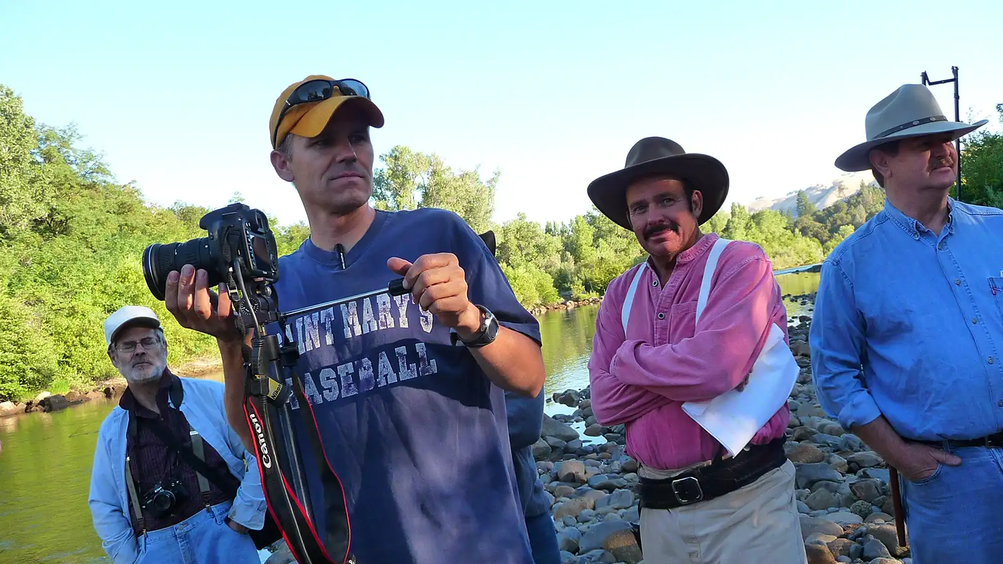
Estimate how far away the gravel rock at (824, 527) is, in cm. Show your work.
Edges: (801, 531), (843, 528)
Physical size: about 29.7 cm
Size in the image = sqrt((843 - 801)^2 + (531 - 528)^2) = 42 px
Focal length: about 750 px
Depth = focal length * physical size / size in the image = 750 * 29.7 / 42 = 530.4 cm
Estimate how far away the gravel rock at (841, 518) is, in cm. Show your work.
Edges: (821, 518), (862, 518)
Physical size: about 30.5 cm
Size in the image = 862 - 821 = 41 px
Depth = focal length * physical size / size in the image = 750 * 30.5 / 41 = 557.9 cm
